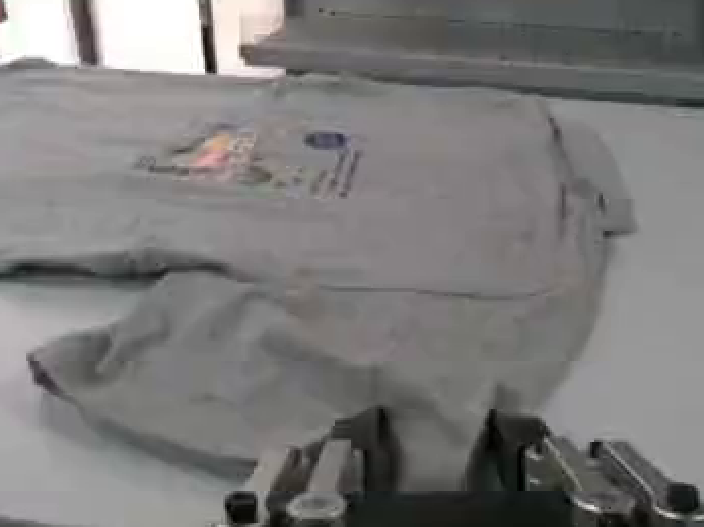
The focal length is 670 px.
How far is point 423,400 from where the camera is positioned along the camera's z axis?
0.22 meters

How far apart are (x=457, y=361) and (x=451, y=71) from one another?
3.359 ft

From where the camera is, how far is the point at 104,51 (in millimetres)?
2034

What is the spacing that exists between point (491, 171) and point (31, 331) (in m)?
0.30

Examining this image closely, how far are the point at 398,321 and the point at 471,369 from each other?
0.04 meters

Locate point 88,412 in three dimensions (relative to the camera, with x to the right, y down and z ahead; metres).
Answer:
(-0.086, 0.049, 0.230)

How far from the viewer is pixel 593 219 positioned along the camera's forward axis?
376 mm

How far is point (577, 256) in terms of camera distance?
33.7cm

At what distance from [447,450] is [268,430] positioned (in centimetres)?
5.8

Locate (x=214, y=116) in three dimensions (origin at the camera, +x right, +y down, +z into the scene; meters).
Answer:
(-0.115, -0.124, 0.593)

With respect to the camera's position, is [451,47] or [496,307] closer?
[496,307]

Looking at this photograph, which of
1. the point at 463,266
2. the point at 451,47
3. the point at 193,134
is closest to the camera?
the point at 463,266

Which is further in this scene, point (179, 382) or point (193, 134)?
point (193, 134)

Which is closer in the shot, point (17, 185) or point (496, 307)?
point (496, 307)

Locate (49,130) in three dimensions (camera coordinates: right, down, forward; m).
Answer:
(-0.233, -0.103, 0.554)

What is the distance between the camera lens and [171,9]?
1.92 meters

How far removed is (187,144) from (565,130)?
0.31 m

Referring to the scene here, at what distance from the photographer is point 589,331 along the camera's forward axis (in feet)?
0.92

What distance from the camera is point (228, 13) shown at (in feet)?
6.12

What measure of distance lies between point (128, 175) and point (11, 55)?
1.98m

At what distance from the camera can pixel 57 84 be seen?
0.70 m

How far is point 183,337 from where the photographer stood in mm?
264

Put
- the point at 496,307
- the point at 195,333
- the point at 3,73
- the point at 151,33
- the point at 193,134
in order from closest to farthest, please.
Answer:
1. the point at 195,333
2. the point at 496,307
3. the point at 193,134
4. the point at 3,73
5. the point at 151,33
